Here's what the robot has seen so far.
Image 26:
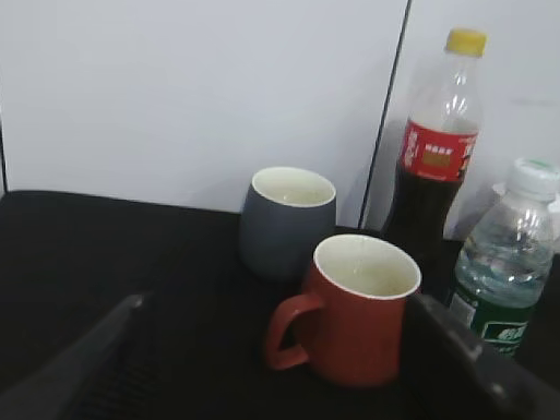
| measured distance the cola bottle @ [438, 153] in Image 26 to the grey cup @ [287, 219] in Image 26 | 14.3 cm. |
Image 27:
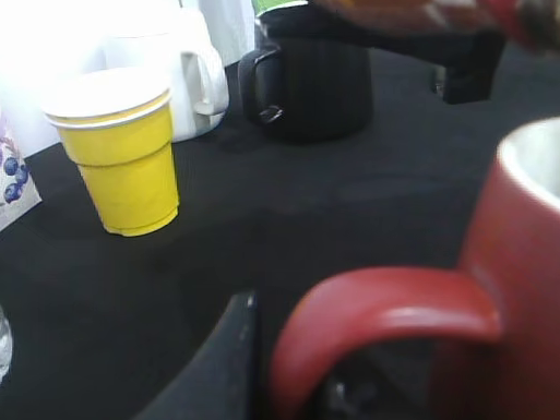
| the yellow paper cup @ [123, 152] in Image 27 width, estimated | 5.6 cm. |
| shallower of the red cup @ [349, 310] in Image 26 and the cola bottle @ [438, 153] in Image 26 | The red cup. |
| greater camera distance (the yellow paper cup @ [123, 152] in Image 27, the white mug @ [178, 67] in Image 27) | The white mug. |
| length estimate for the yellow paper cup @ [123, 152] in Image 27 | 9.9 cm. |
